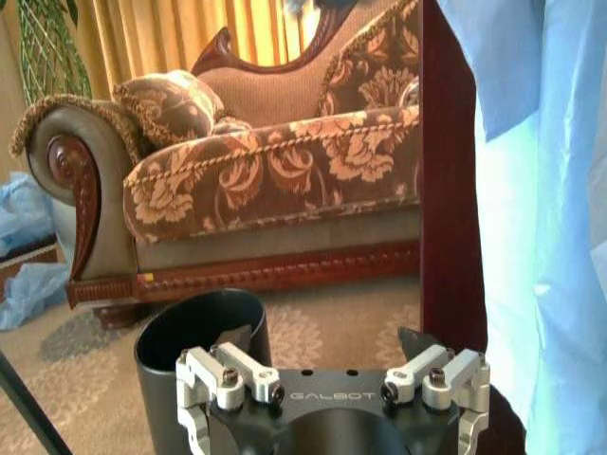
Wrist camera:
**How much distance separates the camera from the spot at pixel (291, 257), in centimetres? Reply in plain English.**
The range from the camera to the spot at pixel (291, 257) is 103.6 cm.

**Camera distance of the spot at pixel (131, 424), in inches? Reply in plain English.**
The camera sees the spot at pixel (131, 424) at a depth of 29.7 in.

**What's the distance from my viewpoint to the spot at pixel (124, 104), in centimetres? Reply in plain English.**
In camera coordinates, the spot at pixel (124, 104) has a depth of 104.8 cm.

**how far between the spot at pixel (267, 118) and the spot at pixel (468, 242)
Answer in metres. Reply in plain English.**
Measured in 3D, the distance from the spot at pixel (267, 118) to the spot at pixel (468, 242) is 1.300 m.

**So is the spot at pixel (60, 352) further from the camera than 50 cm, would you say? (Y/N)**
Y

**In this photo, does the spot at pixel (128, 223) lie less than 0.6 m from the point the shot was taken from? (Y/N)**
N

